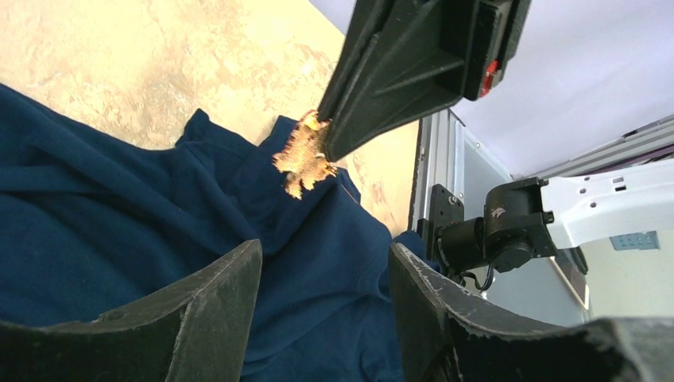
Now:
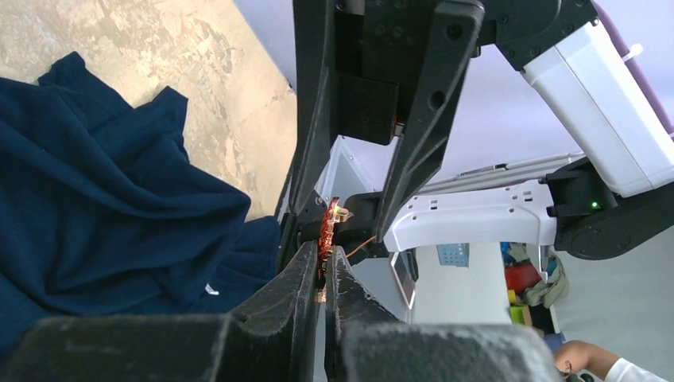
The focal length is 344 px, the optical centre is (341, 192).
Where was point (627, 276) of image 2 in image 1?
out of view
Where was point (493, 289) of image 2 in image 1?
out of view
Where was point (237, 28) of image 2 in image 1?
[334, 41]
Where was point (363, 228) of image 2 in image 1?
[522, 226]
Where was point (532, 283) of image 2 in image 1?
out of view
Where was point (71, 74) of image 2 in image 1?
[200, 130]
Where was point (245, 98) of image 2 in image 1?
hidden
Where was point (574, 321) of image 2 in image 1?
out of view
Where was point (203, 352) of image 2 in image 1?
on the gripper
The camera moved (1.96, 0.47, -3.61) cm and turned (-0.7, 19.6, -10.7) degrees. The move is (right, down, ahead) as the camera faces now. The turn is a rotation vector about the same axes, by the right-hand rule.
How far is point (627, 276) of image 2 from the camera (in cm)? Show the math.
In image 1: out of view, so can't triangulate
Depth ≈ 223.7 cm
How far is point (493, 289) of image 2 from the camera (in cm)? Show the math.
In image 1: out of view, so can't triangulate
Depth ≈ 240.5 cm
